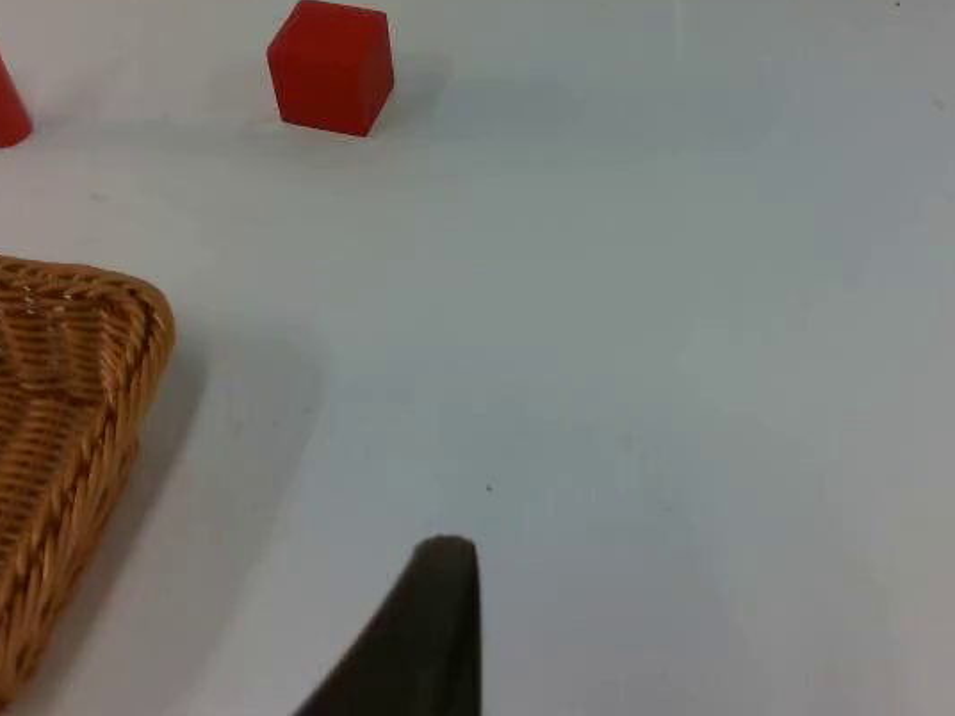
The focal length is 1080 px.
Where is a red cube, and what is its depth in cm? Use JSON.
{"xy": [328, 56], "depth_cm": 55.8}
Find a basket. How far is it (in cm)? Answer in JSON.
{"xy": [63, 342], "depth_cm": 45.2}
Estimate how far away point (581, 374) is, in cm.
48.5
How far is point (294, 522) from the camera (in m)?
0.44
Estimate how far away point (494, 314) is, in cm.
50.9
